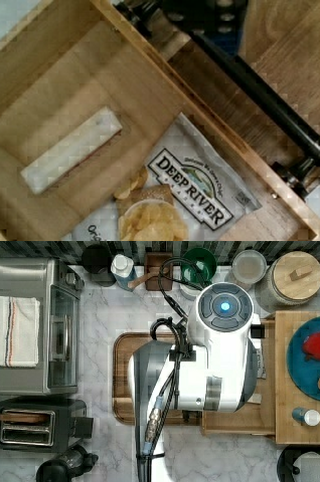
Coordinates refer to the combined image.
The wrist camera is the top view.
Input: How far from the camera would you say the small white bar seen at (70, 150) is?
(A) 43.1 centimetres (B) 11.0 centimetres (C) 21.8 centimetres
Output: A
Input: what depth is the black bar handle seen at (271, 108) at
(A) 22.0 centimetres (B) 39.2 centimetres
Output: B
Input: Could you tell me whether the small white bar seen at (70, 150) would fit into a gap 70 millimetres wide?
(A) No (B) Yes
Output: B
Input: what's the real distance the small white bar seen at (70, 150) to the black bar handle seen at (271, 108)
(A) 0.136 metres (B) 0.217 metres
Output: B
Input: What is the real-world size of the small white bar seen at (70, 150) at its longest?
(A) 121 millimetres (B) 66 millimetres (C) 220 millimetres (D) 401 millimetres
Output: A
